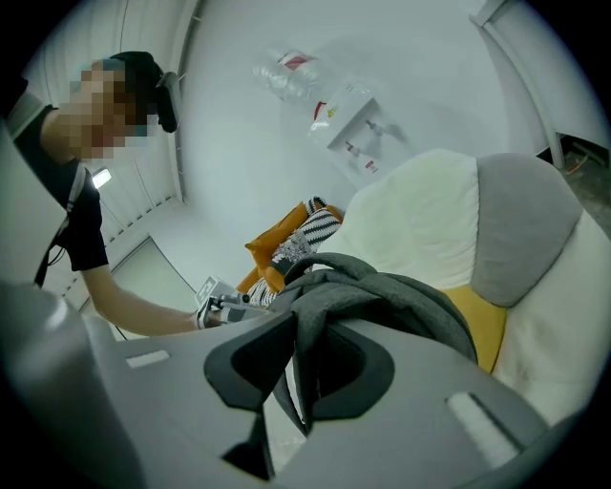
In camera coordinates, the spot at pixel (x=201, y=266) has a depth of 2482 millimetres.
Taking depth into account, the spot at pixel (x=228, y=135) and the spot at pixel (x=194, y=255) are 2385 millimetres apart.
In camera coordinates, the spot at pixel (x=170, y=230) has a depth of 2368 millimetres.
The camera sees the spot at pixel (x=270, y=265) at a depth of 656 millimetres.
How much farther the spot at pixel (x=228, y=135) is than the spot at pixel (x=410, y=196) from the camera: 758 millimetres.
A string stretched from the spot at pixel (x=270, y=265) to the spot at pixel (x=170, y=230) would measure 3129 millimetres.
The camera depth at the spot at pixel (x=281, y=146) is 935 millimetres.
The camera depth at the spot at pixel (x=194, y=255) is 2477 millimetres.
